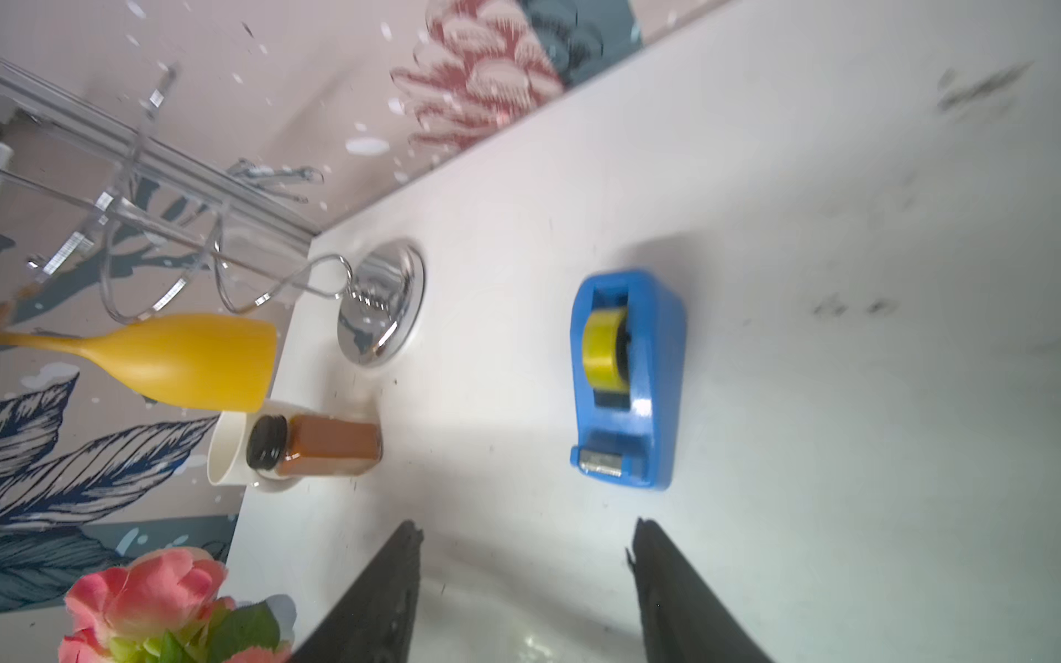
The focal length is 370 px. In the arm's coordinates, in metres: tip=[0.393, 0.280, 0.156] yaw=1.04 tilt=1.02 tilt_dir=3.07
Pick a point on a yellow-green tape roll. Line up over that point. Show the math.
Yellow-green tape roll: at (605, 325)
Spot straight below the gripper: (687, 518)
Error right in the picture ~ -0.013 m
Error up in the picture ~ 0.091 m
Picture right, in the arm's axes = (cos(yaw), sin(yaw)) = (cos(1.04), sin(1.04)) = (0.506, 0.862)
Picture up, in the arm's axes = (-sin(yaw), cos(yaw)) = (-0.862, 0.506)
Move = error right * picture right + error up * picture up = -0.013 * (0.506, 0.862) + 0.091 * (-0.862, 0.506) = (-0.085, 0.035) m
Target = tip + move = (0.393, 0.280) + (-0.085, 0.035) = (0.308, 0.315) m
Length of the move = sqrt((-0.085)**2 + 0.035**2) = 0.092 m
Lined up to begin with (within 0.02 m)? 0.092 >= 0.02, so no
